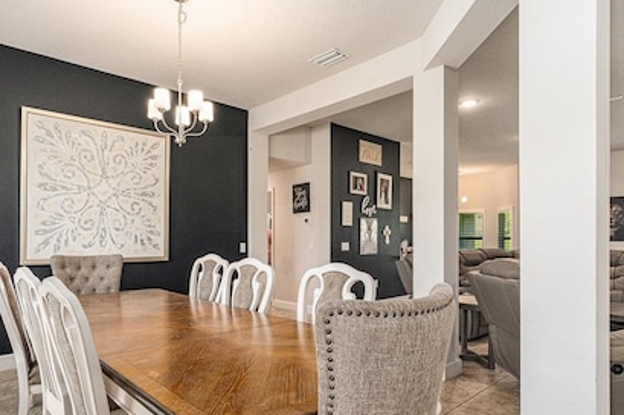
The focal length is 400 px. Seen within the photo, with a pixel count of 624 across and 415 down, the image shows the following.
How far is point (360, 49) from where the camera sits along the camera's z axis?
148 inches

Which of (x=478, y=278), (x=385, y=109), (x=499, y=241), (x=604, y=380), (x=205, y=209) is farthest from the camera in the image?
(x=499, y=241)

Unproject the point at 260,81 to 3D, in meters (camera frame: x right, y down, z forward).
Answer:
(-0.58, -1.33, 4.39)

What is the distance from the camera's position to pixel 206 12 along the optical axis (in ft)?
9.95

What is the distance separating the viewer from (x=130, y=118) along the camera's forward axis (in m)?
4.10

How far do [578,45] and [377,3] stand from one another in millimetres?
1661

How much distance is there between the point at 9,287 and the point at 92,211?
191cm

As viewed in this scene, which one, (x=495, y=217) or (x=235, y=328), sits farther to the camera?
(x=495, y=217)

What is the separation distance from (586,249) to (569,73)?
2.27 ft

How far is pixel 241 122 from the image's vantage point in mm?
5244

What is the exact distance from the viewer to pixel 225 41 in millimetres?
3494

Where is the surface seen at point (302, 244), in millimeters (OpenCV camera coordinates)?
(-182, 614, 6455)

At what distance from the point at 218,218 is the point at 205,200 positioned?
0.92 feet

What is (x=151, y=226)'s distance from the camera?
4165 millimetres

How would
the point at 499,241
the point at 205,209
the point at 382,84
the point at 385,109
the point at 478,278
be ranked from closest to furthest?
the point at 478,278 → the point at 382,84 → the point at 205,209 → the point at 385,109 → the point at 499,241

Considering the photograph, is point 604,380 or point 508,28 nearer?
point 604,380

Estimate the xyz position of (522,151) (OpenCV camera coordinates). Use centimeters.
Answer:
(90, -23, 190)

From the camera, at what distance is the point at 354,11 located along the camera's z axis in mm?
3147

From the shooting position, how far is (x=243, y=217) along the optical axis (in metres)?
5.10

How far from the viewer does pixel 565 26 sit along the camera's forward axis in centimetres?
178

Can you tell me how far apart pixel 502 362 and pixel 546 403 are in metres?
1.46

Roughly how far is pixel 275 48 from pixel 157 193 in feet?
6.27

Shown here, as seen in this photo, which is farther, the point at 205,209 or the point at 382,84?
the point at 205,209
